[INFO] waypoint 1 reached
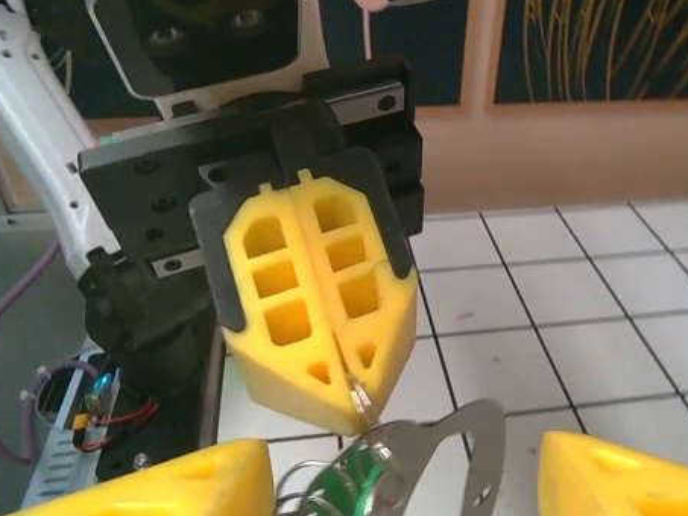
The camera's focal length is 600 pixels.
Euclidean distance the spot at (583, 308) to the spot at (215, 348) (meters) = 0.37
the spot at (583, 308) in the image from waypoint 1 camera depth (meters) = 0.60
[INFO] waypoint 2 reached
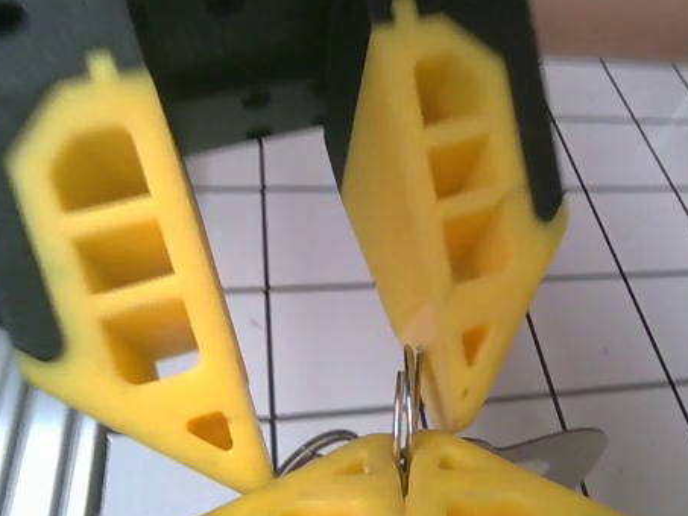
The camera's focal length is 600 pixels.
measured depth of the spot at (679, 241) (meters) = 0.53
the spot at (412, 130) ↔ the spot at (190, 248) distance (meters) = 0.04
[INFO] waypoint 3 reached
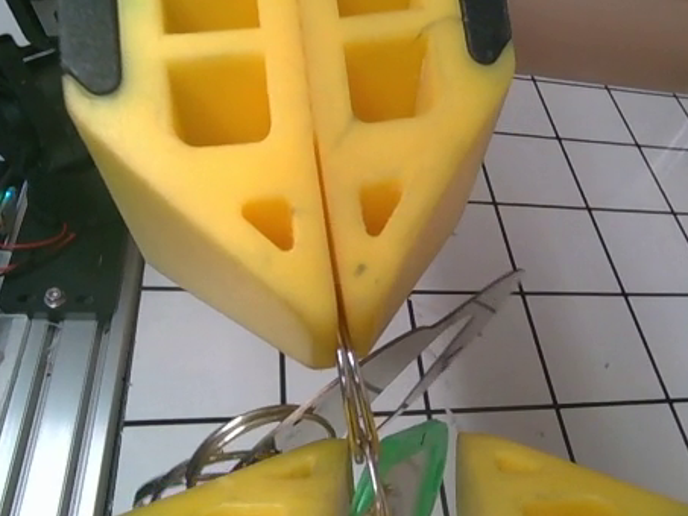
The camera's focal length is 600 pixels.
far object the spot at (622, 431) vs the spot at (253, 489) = spot at (622, 431)
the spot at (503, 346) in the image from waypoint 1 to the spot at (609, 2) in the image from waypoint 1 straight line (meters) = 0.43
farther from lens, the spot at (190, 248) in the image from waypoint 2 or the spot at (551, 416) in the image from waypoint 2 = spot at (551, 416) in the image from waypoint 2
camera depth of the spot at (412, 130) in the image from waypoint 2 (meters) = 0.09
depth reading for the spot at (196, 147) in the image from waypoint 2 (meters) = 0.14
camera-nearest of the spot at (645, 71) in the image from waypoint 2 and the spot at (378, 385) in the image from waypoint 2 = spot at (378, 385) in the image from waypoint 2
